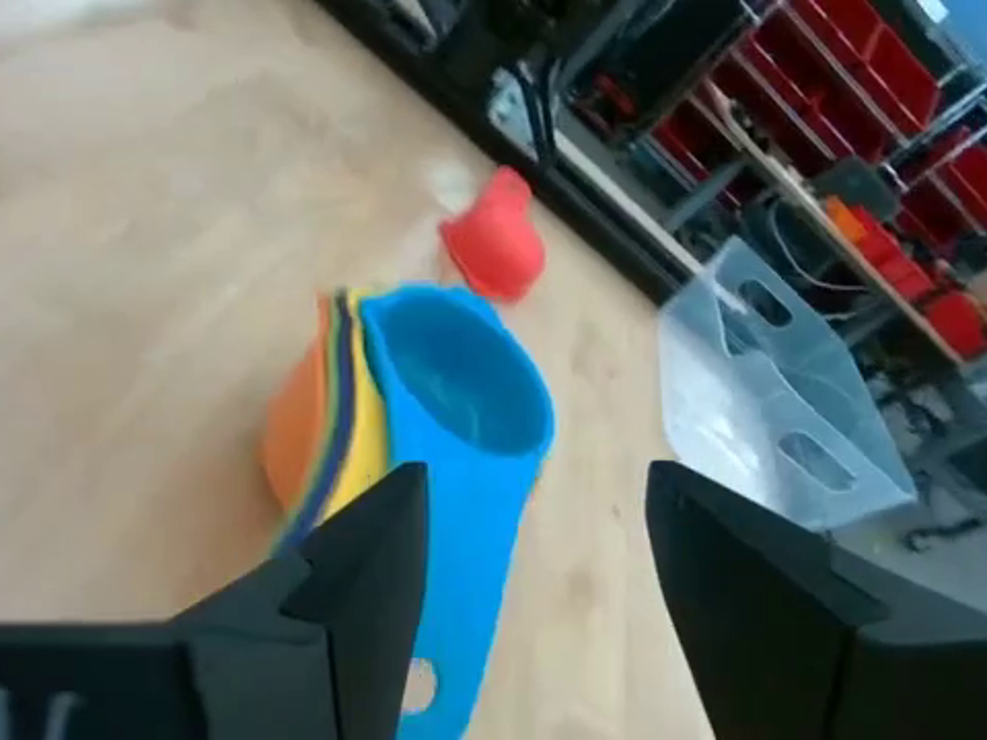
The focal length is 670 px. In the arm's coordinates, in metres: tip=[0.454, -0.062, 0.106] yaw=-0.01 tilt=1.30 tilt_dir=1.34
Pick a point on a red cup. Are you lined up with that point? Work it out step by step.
Red cup: pixel (496, 243)
Where the gripper would land, going straight down: (243, 707)
Error right in the picture ≈ 0.062 m
Error up in the picture ≈ 0.249 m
Picture right, in the arm's axes = (cos(yaw), sin(yaw)) = (cos(-0.01), sin(-0.01)) = (1.000, -0.010)
Picture up, in the arm's axes = (-sin(yaw), cos(yaw)) = (0.010, 1.000)
Move = error right × picture right + error up × picture up = 0.062 × (1.000, -0.010) + 0.249 × (0.010, 1.000) = (0.064, 0.248) m
New position = tip + move = (0.454, -0.062) + (0.064, 0.248) = (0.518, 0.186) m
Length of the move = √(0.064² + 0.248²) = 0.256 m
Lined up (within 0.02 m)? 0.256 ≥ 0.02, so no
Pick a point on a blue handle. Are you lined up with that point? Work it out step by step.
Blue handle: pixel (453, 597)
Where the gripper would land, going straight down: (243, 707)
Error right in the picture ≈ 0.024 m
Error up in the picture ≈ 0.014 m
Picture right, in the arm's axes = (cos(yaw), sin(yaw)) = (cos(-0.01), sin(-0.01)) = (1.000, -0.010)
Picture up, in the arm's axes = (-sin(yaw), cos(yaw)) = (0.010, 1.000)
Move = error right × picture right + error up × picture up = 0.024 × (1.000, -0.010) + 0.014 × (0.010, 1.000) = (0.024, 0.014) m
New position = tip + move = (0.454, -0.062) + (0.024, 0.014) = (0.478, -0.048) m
Length of the move = √(0.024² + 0.014²) = 0.028 m
Lined up (within 0.02 m)? 0.028 ≥ 0.02, so no
